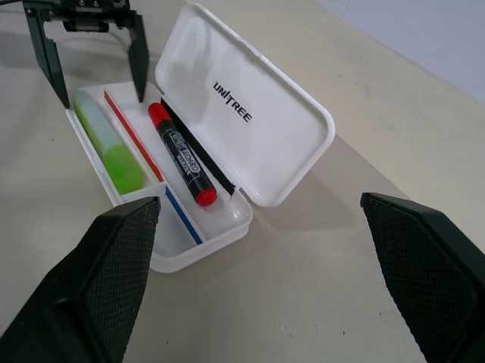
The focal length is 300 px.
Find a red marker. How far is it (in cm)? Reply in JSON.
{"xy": [202, 190], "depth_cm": 23.2}
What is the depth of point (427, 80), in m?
0.54
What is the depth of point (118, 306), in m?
0.07
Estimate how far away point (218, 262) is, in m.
0.21
